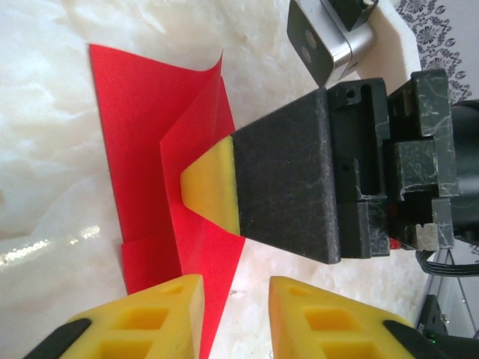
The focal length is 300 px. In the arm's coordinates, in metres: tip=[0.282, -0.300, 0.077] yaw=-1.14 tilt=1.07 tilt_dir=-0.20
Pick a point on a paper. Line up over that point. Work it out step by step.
Paper: pixel (143, 134)
Spot straight below the gripper: (136, 286)
Offset right in the picture ≈ -0.006 m (measured parallel to the ground, though from here the point appears right of the landing spot)
Offset up in the picture ≈ 0.075 m
Picture right, in the arm's axes = (cos(yaw), sin(yaw)) = (cos(-1.14), sin(-1.14)) = (0.418, -0.909)
Picture up, in the arm's axes = (-sin(yaw), cos(yaw)) = (0.909, 0.418)
Move = offset right × picture right + offset up × picture up = -0.006 × (0.418, -0.909) + 0.075 × (0.909, 0.418) = (0.066, 0.037) m
Goal = tip + move = (0.282, -0.300) + (0.066, 0.037) = (0.348, -0.263) m
Distance to move = √(0.066² + 0.037²) = 0.076 m
Lined up already (within 0.02 m)? 0.076 ≥ 0.02, so no
